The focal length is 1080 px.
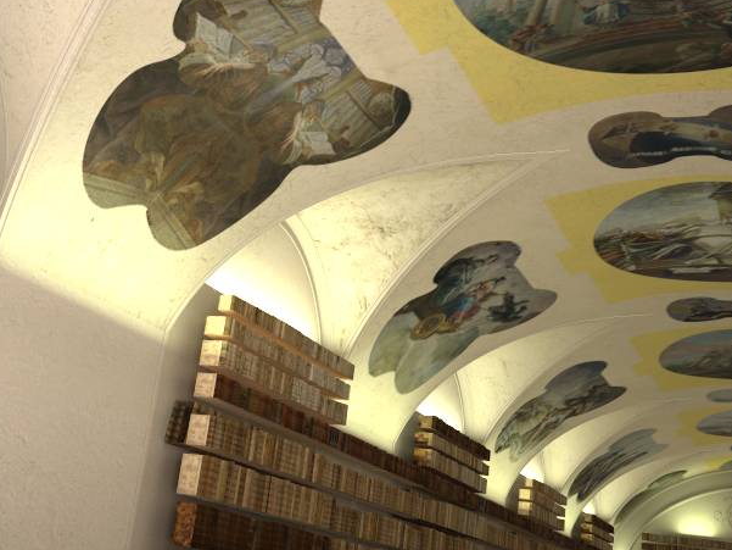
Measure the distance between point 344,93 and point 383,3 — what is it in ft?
4.80

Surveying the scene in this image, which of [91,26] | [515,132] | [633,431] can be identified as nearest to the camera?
[91,26]

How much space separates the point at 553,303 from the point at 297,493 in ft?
22.7

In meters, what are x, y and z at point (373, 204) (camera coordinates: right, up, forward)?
(0.10, 1.00, 15.26)

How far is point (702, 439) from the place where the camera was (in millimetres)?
33213

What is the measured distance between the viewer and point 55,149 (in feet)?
32.8

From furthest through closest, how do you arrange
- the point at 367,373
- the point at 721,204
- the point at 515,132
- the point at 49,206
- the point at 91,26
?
the point at 367,373
the point at 721,204
the point at 515,132
the point at 49,206
the point at 91,26

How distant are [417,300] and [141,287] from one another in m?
6.09

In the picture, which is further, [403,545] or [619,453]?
[619,453]

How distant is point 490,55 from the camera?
462 inches

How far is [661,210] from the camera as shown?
16.1 m

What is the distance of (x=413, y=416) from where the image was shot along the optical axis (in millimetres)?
20809

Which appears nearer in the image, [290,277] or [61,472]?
[61,472]

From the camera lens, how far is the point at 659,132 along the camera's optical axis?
13.6 metres

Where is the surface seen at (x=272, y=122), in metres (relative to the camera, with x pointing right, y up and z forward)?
(-1.02, 1.66, 11.68)

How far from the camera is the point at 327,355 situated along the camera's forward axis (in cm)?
1546

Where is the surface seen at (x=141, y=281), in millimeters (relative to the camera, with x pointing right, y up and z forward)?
(-2496, -68, 11921)

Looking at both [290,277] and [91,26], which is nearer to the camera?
[91,26]

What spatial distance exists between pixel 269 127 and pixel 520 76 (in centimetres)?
291

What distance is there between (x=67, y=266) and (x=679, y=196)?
29.2ft

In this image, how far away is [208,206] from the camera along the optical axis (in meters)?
12.1

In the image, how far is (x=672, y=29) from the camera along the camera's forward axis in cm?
1123

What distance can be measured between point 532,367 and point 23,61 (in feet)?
49.8
